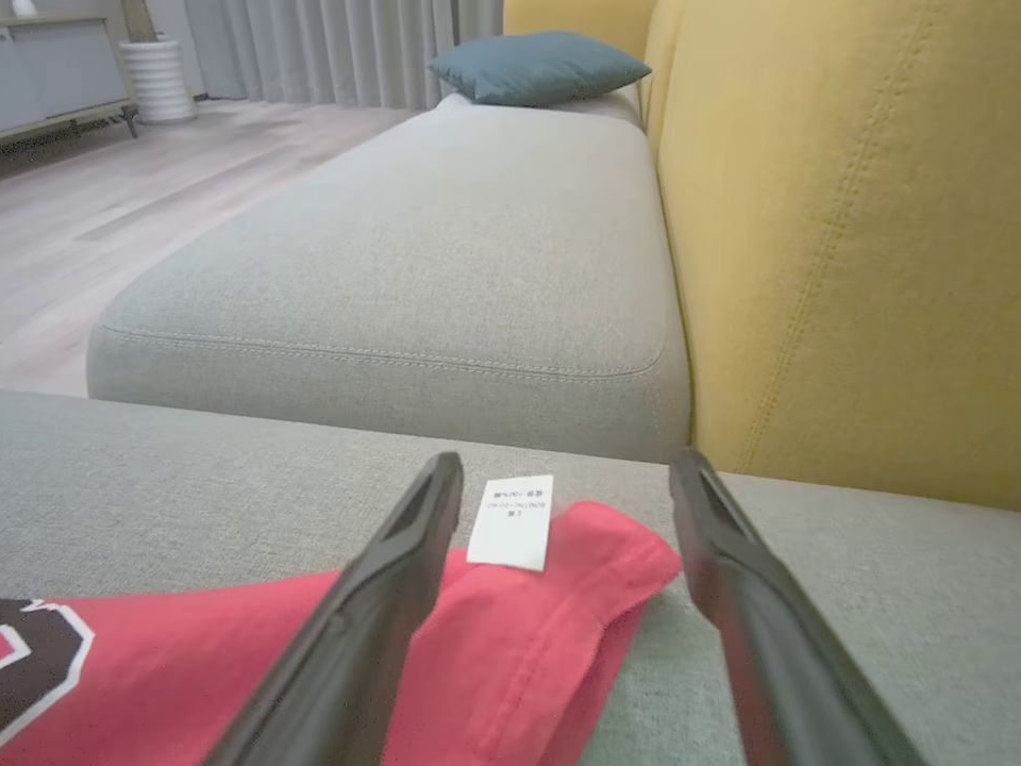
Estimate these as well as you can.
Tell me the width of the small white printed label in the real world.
1.0 inches
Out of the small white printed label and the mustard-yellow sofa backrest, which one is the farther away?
the mustard-yellow sofa backrest
